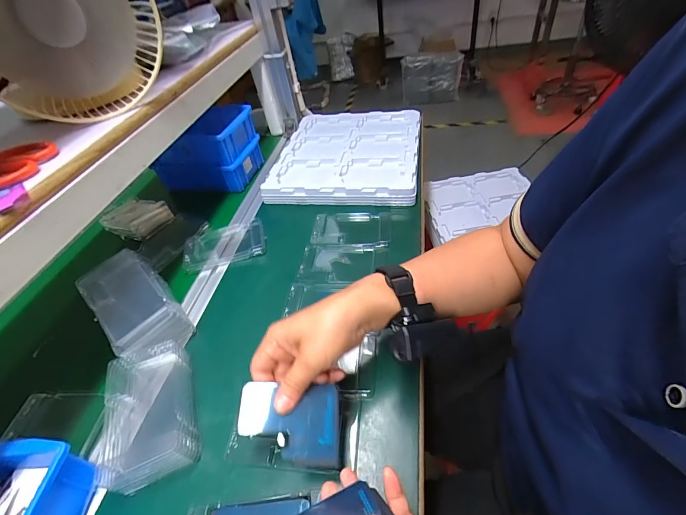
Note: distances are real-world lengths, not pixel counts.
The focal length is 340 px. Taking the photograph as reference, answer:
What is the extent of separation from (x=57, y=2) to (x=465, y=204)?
0.801 metres

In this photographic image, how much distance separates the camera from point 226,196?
27.97 inches

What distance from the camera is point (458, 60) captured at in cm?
233.5

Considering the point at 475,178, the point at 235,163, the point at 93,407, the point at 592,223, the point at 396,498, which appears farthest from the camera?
the point at 475,178

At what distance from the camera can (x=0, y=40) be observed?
1.090ft

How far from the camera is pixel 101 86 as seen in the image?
1.359 ft

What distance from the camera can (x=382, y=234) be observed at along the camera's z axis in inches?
21.00

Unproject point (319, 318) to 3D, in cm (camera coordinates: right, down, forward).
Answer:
(-2.1, 5.5, 30.2)

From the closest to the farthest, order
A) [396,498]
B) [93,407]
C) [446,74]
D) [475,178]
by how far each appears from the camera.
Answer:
[396,498] < [93,407] < [475,178] < [446,74]

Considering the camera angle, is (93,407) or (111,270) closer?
(93,407)

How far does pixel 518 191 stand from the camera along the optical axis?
33.25 inches

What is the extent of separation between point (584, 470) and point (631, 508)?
3.1 cm

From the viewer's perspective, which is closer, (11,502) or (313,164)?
(11,502)

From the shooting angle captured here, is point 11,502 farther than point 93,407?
No

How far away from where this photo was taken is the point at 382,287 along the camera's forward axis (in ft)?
1.061

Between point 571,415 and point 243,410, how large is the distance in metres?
0.257

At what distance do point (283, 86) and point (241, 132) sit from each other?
202 millimetres

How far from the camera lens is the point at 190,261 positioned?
527 millimetres

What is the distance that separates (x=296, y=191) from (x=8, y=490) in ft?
1.647

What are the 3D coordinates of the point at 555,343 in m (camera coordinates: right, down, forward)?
(0.156, 0.063, 0.247)

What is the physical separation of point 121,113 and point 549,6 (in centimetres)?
260.9

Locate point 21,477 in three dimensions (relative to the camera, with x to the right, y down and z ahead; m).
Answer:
(-0.302, 0.206, 0.315)

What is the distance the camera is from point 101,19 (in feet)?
1.251
